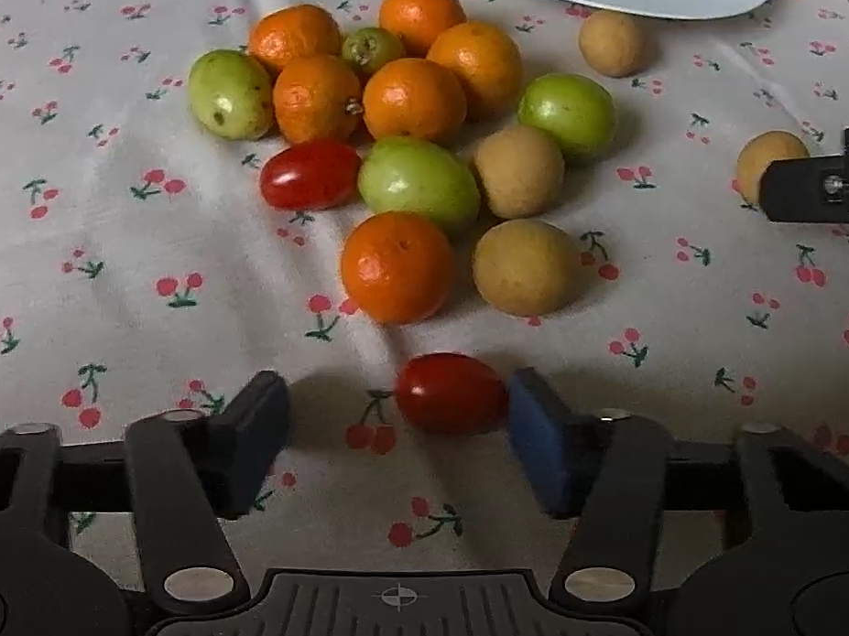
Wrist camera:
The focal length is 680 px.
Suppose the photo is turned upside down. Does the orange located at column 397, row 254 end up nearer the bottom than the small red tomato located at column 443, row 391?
Yes.

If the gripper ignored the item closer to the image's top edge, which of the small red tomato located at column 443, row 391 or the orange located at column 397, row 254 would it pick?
The small red tomato.

